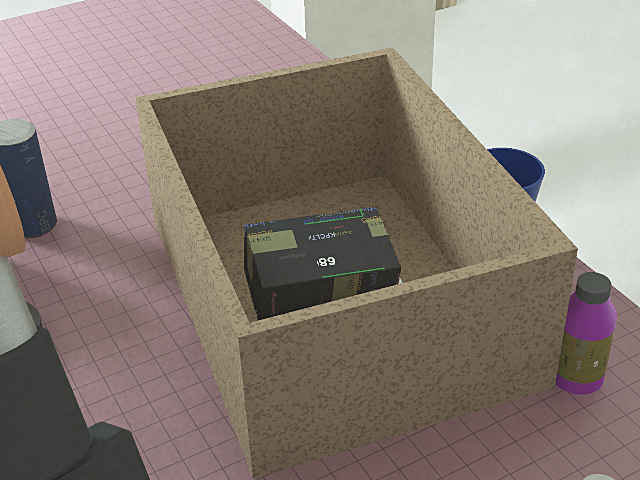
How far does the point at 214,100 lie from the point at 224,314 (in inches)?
13.92

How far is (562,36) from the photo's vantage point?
3.22 m

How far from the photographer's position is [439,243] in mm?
1112

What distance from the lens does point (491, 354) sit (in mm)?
888

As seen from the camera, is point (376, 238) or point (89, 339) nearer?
point (376, 238)

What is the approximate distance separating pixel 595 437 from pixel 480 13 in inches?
104.57

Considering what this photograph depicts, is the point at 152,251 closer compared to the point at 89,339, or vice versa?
the point at 89,339

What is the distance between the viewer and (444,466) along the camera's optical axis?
0.88 meters

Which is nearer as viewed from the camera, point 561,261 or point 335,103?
point 561,261

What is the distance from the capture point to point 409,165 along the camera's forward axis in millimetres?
1145

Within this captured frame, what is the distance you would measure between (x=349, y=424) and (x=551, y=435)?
187 mm

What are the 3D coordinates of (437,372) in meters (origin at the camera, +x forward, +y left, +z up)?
(0.877, -0.103, -0.117)

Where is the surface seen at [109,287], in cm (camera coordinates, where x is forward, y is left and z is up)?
(108.5, 22.9, -5.2)

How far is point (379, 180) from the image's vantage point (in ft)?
4.03

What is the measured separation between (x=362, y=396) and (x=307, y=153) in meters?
0.40

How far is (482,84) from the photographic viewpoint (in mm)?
2985

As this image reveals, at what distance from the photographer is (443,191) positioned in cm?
106.6

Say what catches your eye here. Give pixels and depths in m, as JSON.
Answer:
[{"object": "bottle", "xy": [587, 335], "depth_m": 0.897}, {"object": "can", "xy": [26, 176], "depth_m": 1.105}]
